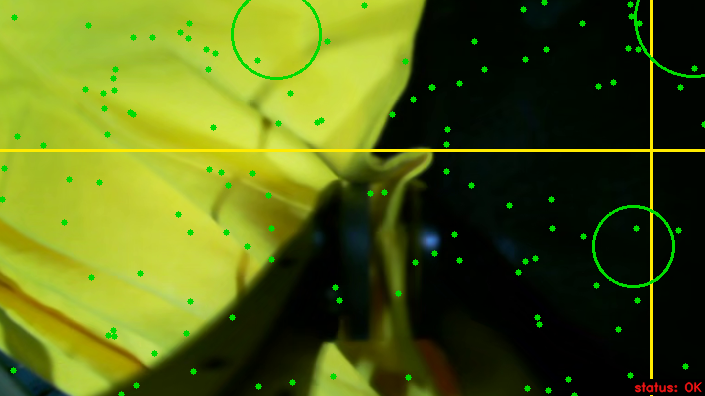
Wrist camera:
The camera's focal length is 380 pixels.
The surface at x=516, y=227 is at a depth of 110mm.
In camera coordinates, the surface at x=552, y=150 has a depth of 97mm.
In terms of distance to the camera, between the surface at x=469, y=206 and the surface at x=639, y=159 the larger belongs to the surface at x=469, y=206.
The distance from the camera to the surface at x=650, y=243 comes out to 93mm.
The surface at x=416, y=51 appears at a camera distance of 104mm.
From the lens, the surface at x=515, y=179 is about 105mm away.
